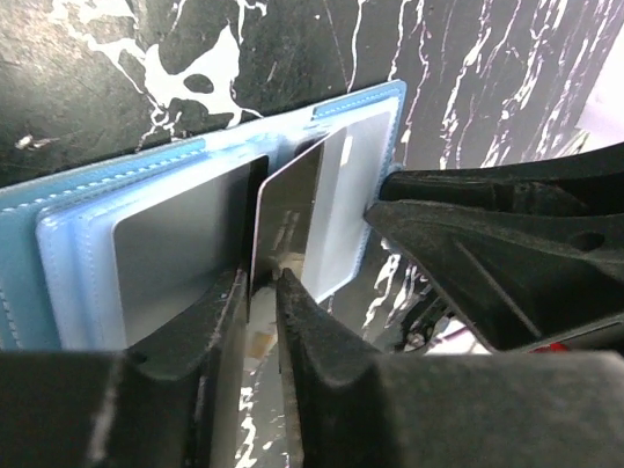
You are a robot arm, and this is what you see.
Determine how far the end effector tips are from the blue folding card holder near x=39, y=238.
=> ~2.9 inches
